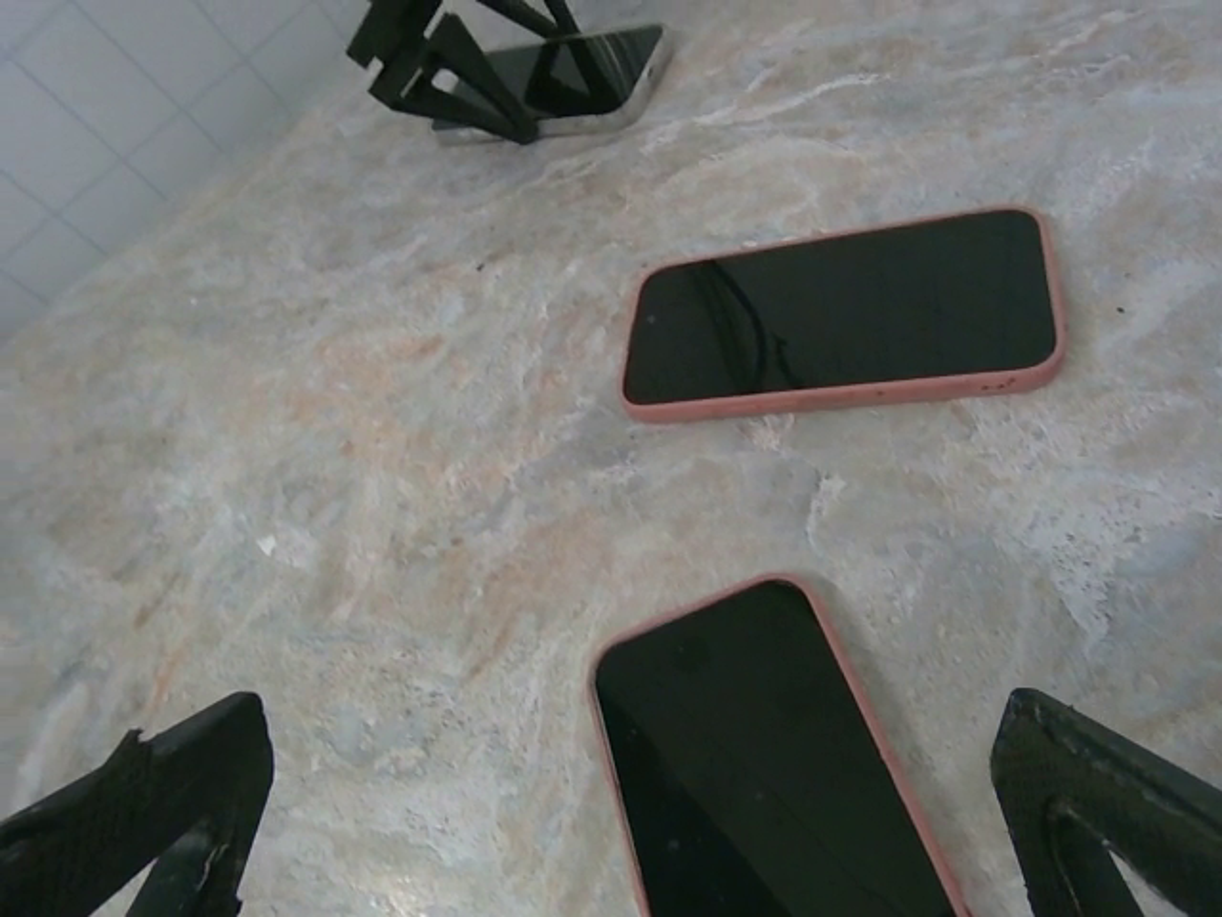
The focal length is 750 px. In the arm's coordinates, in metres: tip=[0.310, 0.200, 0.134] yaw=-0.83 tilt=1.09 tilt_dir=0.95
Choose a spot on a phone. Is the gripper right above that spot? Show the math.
Phone: pixel (770, 807)
Spot straight below the gripper: (812, 845)
Gap right in the image ≈ -0.010 m
Gap up in the image ≈ 0.009 m
Image right, in the arm's axes = (cos(yaw), sin(yaw)) = (cos(-0.83), sin(-0.83)) = (0.675, -0.738)
Image up, in the arm's axes = (-sin(yaw), cos(yaw)) = (0.738, 0.675)
Move = gap right × image right + gap up × image up = -0.010 × (0.675, -0.738) + 0.009 × (0.738, 0.675) = (0.000, 0.013) m
Target = tip + move = (0.310, 0.200) + (0.000, 0.013) = (0.310, 0.213) m
Length of the move = √(0.000² + 0.013²) = 0.013 m
Lined up (within 0.02 m)? 0.013 < 0.02, so yes
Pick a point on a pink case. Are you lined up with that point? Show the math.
Pink case: pixel (1020, 381)
Spot straight below the gripper: (812, 845)
Gap right in the image ≈ 0.081 m
Gap up in the image ≈ 0.123 m
Image right, in the arm's axes = (cos(yaw), sin(yaw)) = (cos(-0.83), sin(-0.83)) = (0.675, -0.738)
Image up, in the arm's axes = (-sin(yaw), cos(yaw)) = (0.738, 0.675)
Move = gap right × image right + gap up × image up = 0.081 × (0.675, -0.738) + 0.123 × (0.738, 0.675) = (0.145, 0.023) m
Target = tip + move = (0.310, 0.200) + (0.145, 0.023) = (0.455, 0.223) m
Length of the move = √(0.145² + 0.023²) = 0.147 m
Lined up (within 0.02 m)? 0.147 ≥ 0.02, so no
